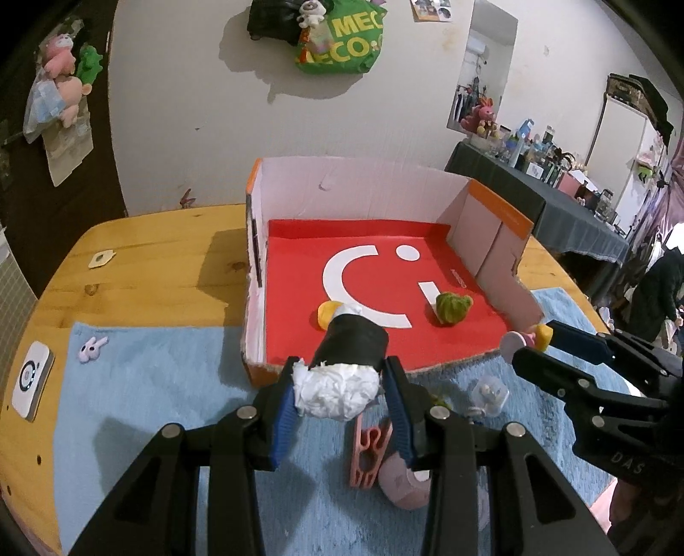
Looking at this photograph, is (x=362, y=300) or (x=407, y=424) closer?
(x=407, y=424)

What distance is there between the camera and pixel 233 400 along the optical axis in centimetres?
17.7

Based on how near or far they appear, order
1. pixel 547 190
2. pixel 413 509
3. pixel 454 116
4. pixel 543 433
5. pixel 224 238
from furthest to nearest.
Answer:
pixel 454 116 → pixel 547 190 → pixel 224 238 → pixel 543 433 → pixel 413 509

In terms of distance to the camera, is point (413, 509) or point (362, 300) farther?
point (362, 300)

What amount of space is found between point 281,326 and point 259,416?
15.5 cm

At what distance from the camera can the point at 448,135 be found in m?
1.09

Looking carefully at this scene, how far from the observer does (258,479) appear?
13.9 cm

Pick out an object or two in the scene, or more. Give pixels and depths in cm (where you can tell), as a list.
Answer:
- open cardboard box (364, 184): 29.6 cm
- pink clip (369, 449): 15.8 cm
- bunny charm (92, 347)
- pink round case (404, 483): 13.0 cm

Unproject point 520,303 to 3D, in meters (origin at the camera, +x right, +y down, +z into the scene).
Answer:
(0.196, 0.007, 0.241)

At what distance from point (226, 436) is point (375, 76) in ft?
4.27

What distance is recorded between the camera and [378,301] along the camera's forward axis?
26.6 centimetres

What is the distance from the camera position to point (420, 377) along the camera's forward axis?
211 mm

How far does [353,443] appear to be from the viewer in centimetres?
16.2

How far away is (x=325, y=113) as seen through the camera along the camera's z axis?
970 mm

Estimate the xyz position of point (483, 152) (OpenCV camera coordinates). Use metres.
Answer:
(0.689, -0.711, 1.009)

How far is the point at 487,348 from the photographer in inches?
9.01

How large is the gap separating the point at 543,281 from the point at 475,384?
0.963 feet

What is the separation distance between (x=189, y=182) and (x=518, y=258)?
4.566ft
